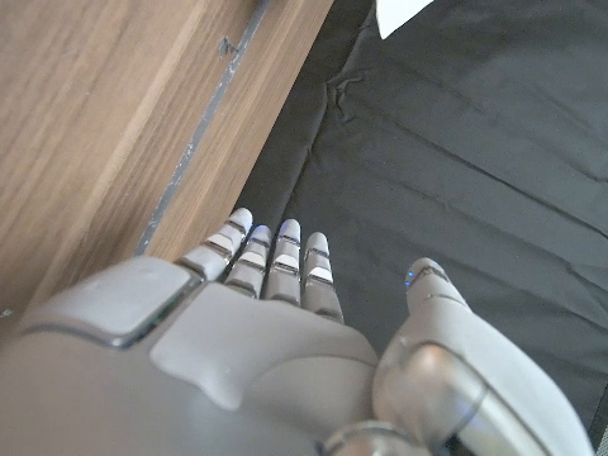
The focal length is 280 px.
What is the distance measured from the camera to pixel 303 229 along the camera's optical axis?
51.0 centimetres

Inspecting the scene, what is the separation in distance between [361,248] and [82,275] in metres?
0.420

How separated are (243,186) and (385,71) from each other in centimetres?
33.5

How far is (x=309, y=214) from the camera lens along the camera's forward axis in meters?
0.513

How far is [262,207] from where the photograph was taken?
50.6 cm

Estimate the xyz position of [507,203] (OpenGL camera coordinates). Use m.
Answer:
(0.399, 0.044, -0.548)

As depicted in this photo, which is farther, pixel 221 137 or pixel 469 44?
pixel 469 44

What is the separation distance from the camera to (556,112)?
0.567 meters

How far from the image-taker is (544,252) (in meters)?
0.551

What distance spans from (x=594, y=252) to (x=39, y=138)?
32.68 inches

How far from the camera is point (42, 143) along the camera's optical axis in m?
0.118

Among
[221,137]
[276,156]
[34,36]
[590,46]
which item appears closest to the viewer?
[34,36]

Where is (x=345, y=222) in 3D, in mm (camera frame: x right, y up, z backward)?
(76, 9, -518)

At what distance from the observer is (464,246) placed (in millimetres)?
536

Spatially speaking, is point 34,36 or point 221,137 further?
point 221,137

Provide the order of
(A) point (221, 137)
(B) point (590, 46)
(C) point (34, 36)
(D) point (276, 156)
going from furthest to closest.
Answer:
(B) point (590, 46)
(D) point (276, 156)
(A) point (221, 137)
(C) point (34, 36)

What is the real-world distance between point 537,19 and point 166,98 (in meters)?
0.747

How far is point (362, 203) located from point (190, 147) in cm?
34.7

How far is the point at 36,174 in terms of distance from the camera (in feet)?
0.395

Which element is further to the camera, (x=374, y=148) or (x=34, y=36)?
(x=374, y=148)

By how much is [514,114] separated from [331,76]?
0.372 m

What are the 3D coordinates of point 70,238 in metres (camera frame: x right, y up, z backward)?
(-0.127, -0.006, -0.154)

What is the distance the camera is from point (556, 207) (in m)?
0.558
